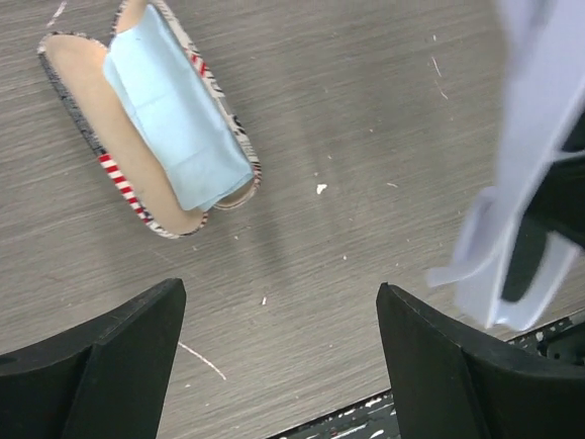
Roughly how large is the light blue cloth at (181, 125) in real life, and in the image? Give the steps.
True span ≈ 13.9 cm
Opposite edges: (126, 31), (223, 196)
Span in pixels = √((223 − 126)² + (196 − 31)²) = 191 px
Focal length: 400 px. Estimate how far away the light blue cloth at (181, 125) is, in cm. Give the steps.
Depth = focal length × true span / span in pixels = 400 × 13.9 / 191 = 29.1 cm
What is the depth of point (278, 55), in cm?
32.5
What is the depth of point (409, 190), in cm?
35.2
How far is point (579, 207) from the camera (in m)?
0.124
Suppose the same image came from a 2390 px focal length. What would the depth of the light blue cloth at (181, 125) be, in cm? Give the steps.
Depth = focal length × true span / span in pixels = 2390 × 13.9 / 191 = 173.9 cm
